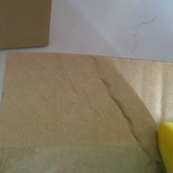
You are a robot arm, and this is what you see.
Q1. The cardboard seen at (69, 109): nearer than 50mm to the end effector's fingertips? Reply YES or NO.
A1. YES

